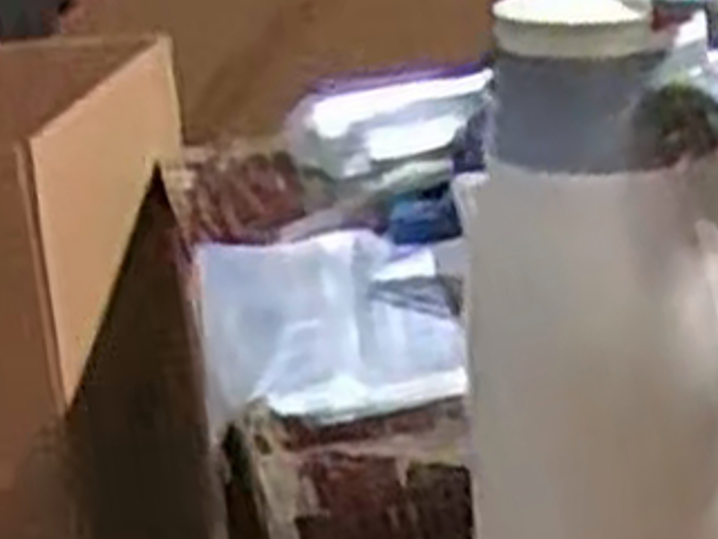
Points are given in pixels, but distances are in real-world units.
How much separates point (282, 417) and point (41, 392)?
19.82 inches

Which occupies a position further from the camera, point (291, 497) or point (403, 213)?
point (403, 213)

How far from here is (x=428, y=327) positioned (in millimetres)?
1010

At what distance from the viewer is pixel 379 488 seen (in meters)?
0.880

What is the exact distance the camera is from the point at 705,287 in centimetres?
71.6

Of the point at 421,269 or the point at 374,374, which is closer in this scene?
the point at 374,374

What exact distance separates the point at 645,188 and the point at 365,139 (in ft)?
2.058

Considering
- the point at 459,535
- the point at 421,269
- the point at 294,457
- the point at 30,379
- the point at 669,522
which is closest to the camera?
the point at 669,522

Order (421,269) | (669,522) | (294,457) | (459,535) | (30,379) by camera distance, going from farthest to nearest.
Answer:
(30,379) > (421,269) > (294,457) > (459,535) > (669,522)

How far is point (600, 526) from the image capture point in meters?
0.747

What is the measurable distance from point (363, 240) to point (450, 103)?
20.4 centimetres

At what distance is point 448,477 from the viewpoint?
86.6 centimetres

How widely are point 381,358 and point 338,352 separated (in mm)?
26

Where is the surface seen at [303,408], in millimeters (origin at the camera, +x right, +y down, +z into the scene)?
(-31, 76, 959)

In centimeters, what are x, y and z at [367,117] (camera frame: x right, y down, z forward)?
(0.7, -12.0, 136.6)

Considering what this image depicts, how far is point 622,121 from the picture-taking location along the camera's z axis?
73.0cm

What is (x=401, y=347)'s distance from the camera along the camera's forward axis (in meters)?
1.014

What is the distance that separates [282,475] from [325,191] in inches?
19.18

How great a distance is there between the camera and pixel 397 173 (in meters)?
1.272

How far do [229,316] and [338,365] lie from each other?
0.201 m

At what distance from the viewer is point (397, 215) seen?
1.201 metres

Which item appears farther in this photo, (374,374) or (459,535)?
(374,374)

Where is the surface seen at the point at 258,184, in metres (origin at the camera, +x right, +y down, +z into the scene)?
(-0.081, -0.068, 1.396)
